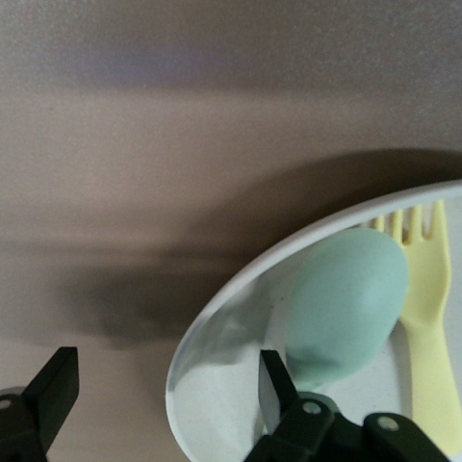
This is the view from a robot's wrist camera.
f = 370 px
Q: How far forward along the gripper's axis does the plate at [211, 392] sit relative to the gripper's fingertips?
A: 0.9 cm
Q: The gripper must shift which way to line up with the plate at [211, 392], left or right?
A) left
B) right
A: B
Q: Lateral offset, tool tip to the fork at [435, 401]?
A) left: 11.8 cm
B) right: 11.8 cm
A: B
